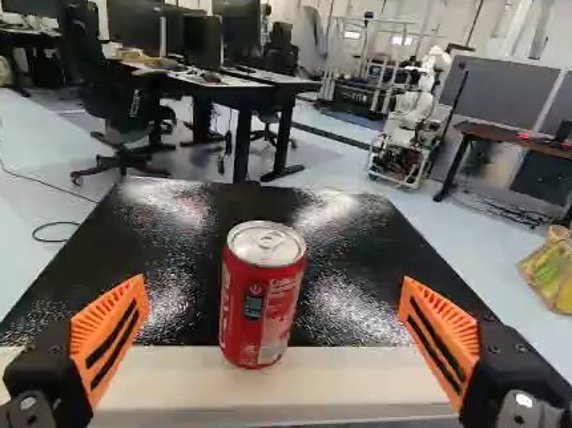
depth of the spot at [411, 146]
(Unit: feet) A rough figure will do.

It's roughly 9 ft from the lens.

What's the z-distance of the spot at [486, 85] from the camera? (Unit: feet) A rough figure will do.

10 ft, roughly.

Checking: how far is the spot at [474, 221] from my camera right now? (Unit: feet) A rough figure will do.

9 ft, roughly.

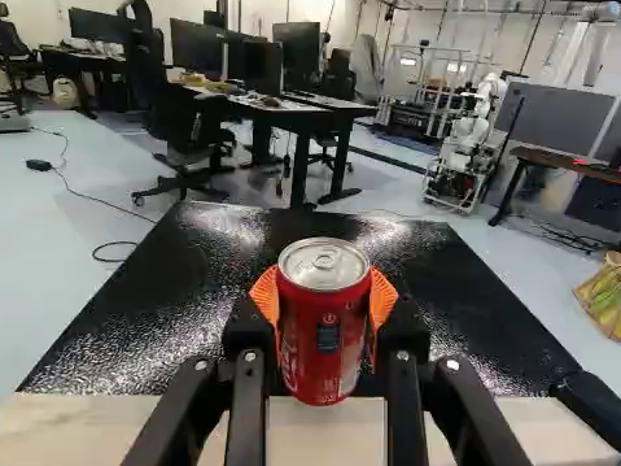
depth of the spot at [147, 35]
(Unit: feet) A rough figure will do.

It's roughly 5 ft from the lens.

What's the z-distance of the spot at [186, 122] from the camera? (Unit: feet) A rough figure will do.

6 ft, roughly.

Checking: how far is the spot at [119, 86] from my camera right now? (Unit: feet) A rough figure will do.

16 ft, roughly.

